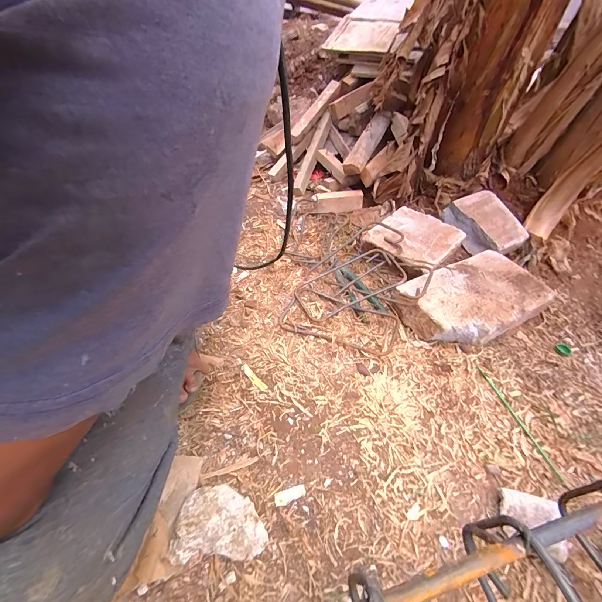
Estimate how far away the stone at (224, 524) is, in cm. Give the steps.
Edges: (169, 541), (268, 541)
True size ≈ 12.6 cm
Size in the image = 268 − 169 = 99 px
Focal length ≈ 300 px
Depth = focal length × true size / size in the image = 300 × 12.6 / 99 = 38.2 cm
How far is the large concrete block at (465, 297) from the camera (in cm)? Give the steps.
Edges: (411, 330), (539, 280)
True size ≈ 33.3 cm
Size in the image = √((539 − 411)² + (330 − 280)²) = 137 px
Depth = focal length × true size / size in the image = 300 × 33.3 / 137 = 72.9 cm
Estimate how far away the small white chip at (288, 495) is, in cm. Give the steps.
Edges: (274, 502), (305, 489)
True size ≈ 4.9 cm
Size in the image = √((305 − 274)² + (502 − 489)²) = 34 px
Depth = focal length × true size / size in the image = 300 × 4.9 / 34 = 43.2 cm
